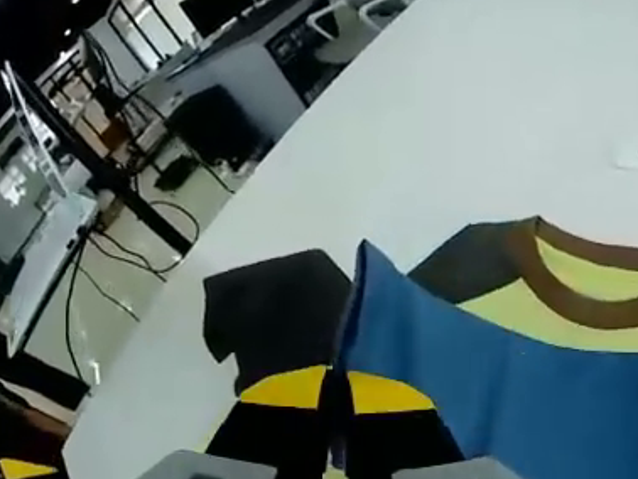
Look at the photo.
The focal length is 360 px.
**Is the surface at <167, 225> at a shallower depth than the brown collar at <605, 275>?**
No

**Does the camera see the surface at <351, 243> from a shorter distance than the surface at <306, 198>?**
Yes

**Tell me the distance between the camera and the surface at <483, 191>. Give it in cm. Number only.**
27.6

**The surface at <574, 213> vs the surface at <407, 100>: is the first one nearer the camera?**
Yes

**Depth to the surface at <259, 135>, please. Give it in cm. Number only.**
235.7

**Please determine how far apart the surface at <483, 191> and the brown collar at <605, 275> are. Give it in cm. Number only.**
13.0

